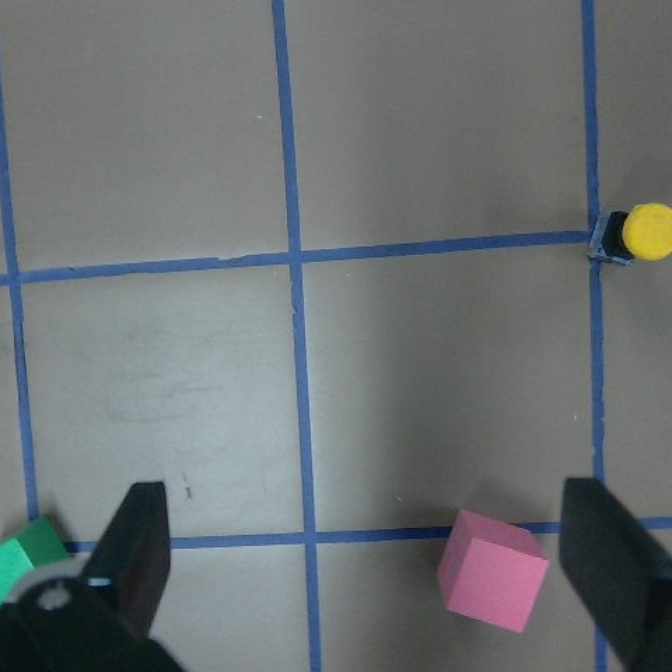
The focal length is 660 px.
does the gripper need to shift right to line up with the pink cube
yes
If the hand keeps moving straight where it points, how far until the fingertips are level with the pink cube? Use inches. Use a full sentence.
Ignoring sideways offset, the pink cube is ahead of the fingertips along the tool axis by 11.4 inches.
For the pink cube, give the up-or-down offset from the gripper's boresight in the wrist image. Use inches. Use a full sentence.
In the end effector frame, the vertical misalignment between the approach axis and the pink cube is 7.7 inches down.
